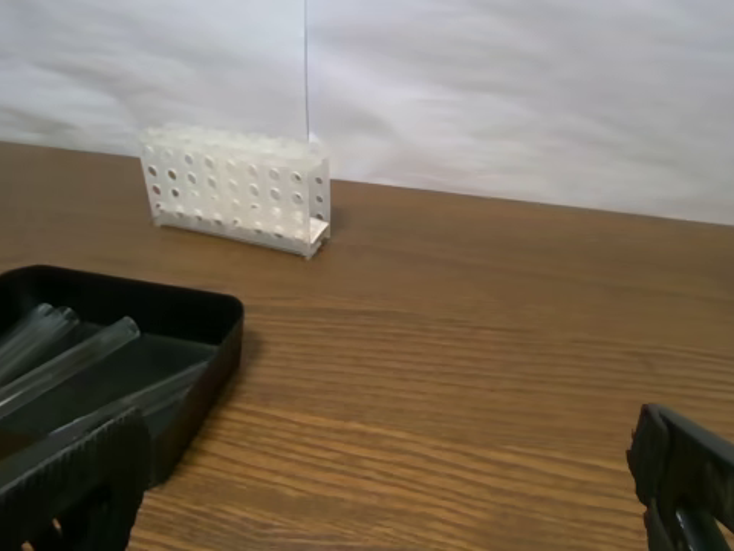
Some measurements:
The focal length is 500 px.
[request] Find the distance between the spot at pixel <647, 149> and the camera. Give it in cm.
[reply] around 56.0cm
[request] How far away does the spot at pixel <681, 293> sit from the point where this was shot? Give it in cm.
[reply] around 45.6cm
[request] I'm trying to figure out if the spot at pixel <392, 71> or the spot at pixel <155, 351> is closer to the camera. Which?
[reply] the spot at pixel <155, 351>
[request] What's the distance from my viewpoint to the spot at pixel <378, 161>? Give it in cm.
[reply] around 63.0cm
